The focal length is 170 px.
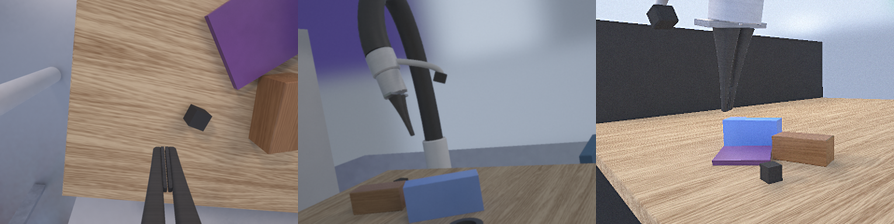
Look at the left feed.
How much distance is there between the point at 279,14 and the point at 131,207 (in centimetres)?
56.6

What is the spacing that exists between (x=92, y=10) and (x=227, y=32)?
0.489 ft

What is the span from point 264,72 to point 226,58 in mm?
57

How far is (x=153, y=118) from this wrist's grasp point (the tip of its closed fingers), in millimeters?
109

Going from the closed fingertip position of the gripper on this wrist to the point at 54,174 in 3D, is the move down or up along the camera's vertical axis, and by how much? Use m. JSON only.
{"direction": "down", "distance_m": 0.436}

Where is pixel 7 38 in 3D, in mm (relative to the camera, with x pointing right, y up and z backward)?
(-754, 394, -931)

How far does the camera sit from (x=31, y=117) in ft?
3.638

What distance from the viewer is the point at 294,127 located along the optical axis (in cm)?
21.7

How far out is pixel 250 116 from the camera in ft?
0.837

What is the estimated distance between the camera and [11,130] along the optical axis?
1.126m

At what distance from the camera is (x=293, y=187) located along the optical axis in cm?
32.6

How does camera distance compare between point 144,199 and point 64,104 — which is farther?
point 64,104

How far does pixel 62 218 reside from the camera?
57.65 inches

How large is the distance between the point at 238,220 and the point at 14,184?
4.849 ft

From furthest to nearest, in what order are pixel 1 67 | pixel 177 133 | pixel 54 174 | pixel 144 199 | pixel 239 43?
pixel 54 174 → pixel 1 67 → pixel 144 199 → pixel 177 133 → pixel 239 43

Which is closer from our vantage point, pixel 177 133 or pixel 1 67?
pixel 177 133

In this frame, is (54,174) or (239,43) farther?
(54,174)

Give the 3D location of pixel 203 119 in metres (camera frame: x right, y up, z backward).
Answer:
(0.069, -0.009, -0.221)

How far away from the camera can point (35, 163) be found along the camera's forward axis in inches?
48.73

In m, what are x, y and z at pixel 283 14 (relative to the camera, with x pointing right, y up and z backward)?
(0.151, 0.110, -0.197)

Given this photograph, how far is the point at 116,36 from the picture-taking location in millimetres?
195

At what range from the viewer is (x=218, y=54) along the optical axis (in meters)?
0.215

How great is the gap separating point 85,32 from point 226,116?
0.211 m

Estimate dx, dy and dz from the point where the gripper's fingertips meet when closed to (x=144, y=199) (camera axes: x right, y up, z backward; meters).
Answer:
(-0.020, -0.119, -0.162)

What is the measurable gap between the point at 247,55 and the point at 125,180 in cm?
24.2

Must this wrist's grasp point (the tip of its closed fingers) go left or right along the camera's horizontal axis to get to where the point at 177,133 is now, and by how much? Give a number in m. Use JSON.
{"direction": "right", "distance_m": 0.030}

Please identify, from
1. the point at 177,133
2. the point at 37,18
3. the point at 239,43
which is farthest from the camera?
the point at 37,18
